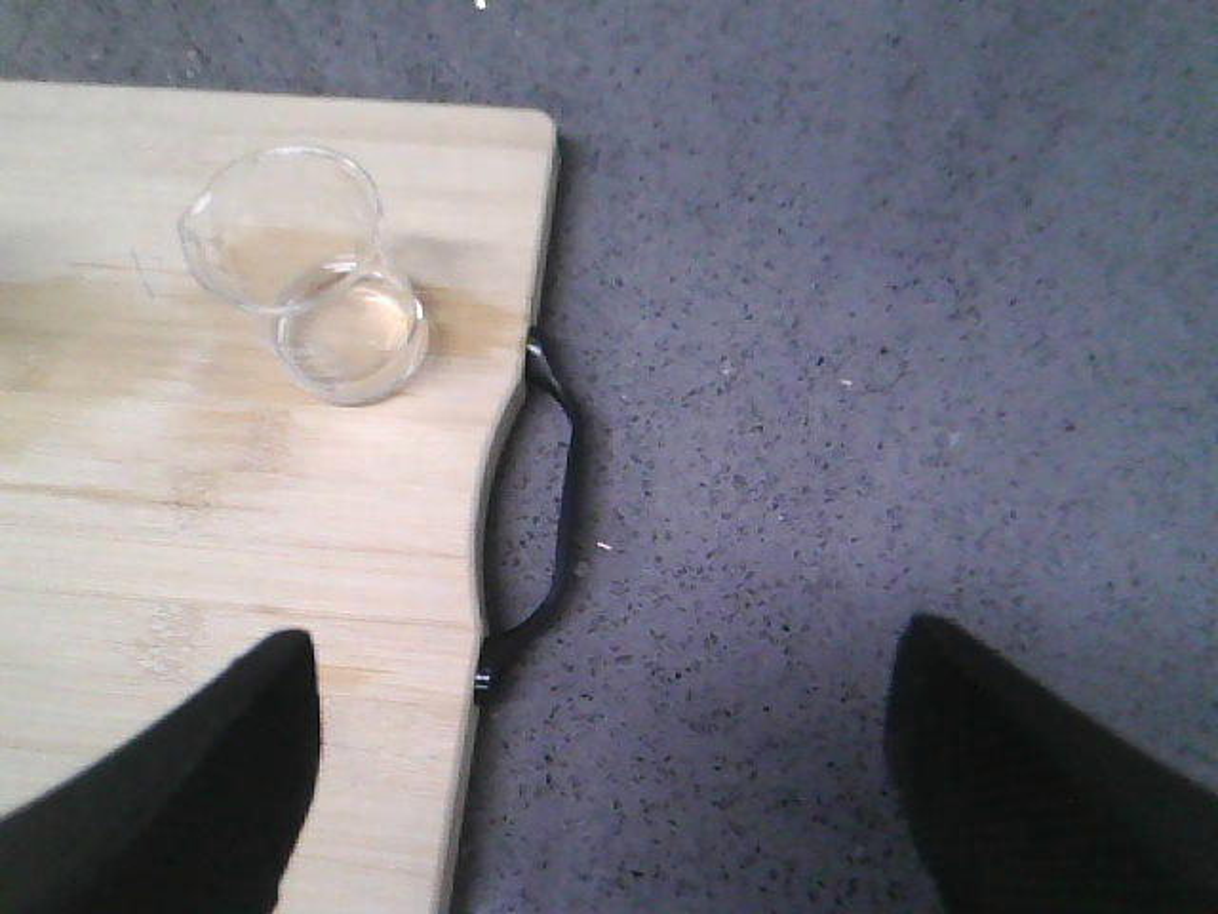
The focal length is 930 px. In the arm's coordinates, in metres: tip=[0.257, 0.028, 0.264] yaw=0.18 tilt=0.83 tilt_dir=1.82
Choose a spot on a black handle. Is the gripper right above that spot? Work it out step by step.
Black handle: at (501, 646)
Where the gripper would land: (661, 803)
Offset right in the picture ~ -0.042 m
Offset up in the picture ~ 0.039 m
Picture right, in the arm's axes = (cos(yaw), sin(yaw)) = (cos(0.18), sin(0.18)) = (0.984, 0.179)
Picture up, in the arm's axes = (-sin(yaw), cos(yaw)) = (-0.179, 0.984)
Move = offset right * picture right + offset up * picture up = -0.042 * (0.984, 0.179) + 0.039 * (-0.179, 0.984) = (-0.048, 0.031) m
Target = tip + move = (0.257, 0.028) + (-0.048, 0.031) = (0.209, 0.059) m
Distance to move = sqrt((-0.048)**2 + 0.031**2) = 0.057 m
Lined up (within 0.02 m)? 0.057 >= 0.02, so no
